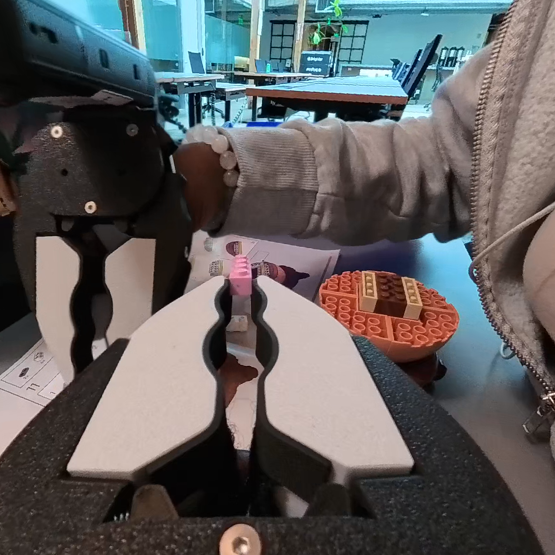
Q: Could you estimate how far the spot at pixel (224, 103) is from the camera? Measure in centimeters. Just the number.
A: 489.0
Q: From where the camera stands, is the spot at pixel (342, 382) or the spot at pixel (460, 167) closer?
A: spot at pixel (342, 382)
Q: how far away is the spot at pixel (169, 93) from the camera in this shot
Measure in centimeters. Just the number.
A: 318.1
